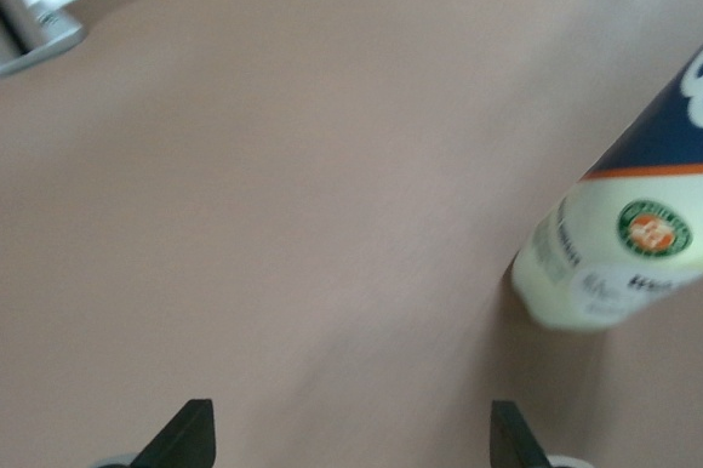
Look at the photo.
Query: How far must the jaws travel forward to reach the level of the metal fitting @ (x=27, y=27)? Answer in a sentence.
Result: The fingertips would draw level with the metal fitting @ (x=27, y=27) after a forward move of 17 centimetres.
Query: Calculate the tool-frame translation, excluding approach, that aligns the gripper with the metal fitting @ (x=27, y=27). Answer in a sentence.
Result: The end effector points straight at the metal fitting @ (x=27, y=27) after shifting 23 centimetres to the left and 20 centimetres up.
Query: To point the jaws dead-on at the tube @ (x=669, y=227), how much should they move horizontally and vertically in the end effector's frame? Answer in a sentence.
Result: Lining up the fingers on the tube @ (x=669, y=227) means moving them 13 centimetres to the right and 7 centimetres up.
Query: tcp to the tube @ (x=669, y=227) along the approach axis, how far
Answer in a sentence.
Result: The remaining forward travel before the fingers are even with the tube @ (x=669, y=227) is 3 centimetres.
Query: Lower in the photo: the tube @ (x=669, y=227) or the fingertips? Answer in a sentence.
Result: In the photo, the fingertips appear lower than the tube @ (x=669, y=227).
